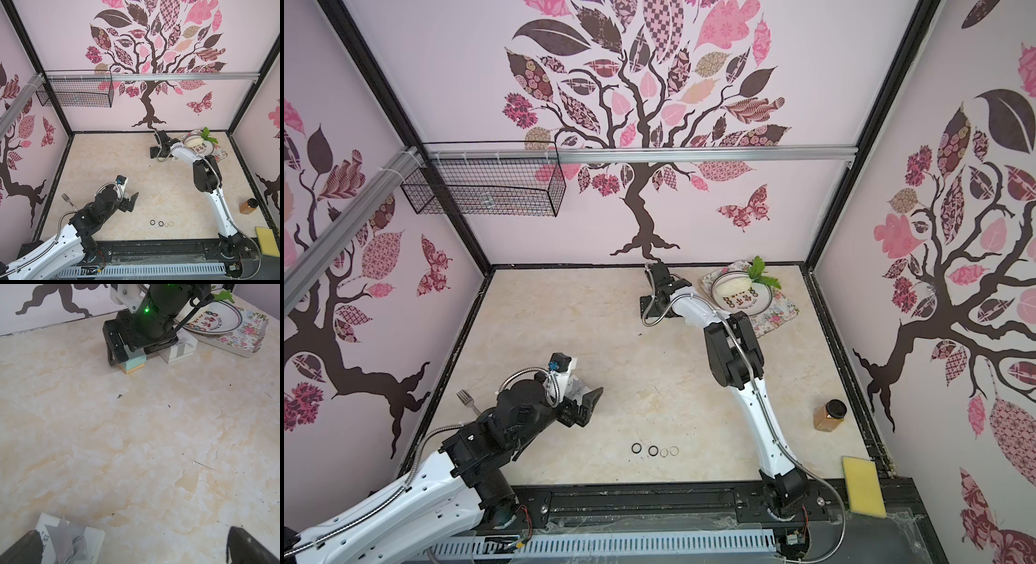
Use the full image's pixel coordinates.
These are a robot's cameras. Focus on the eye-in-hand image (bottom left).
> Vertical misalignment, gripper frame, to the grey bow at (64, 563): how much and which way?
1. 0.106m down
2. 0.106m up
1.
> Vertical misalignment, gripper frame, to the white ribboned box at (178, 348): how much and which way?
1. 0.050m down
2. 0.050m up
2.
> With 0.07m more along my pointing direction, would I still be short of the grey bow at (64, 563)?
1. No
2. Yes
1.
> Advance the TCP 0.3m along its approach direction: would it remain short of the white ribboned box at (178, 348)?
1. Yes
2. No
1.
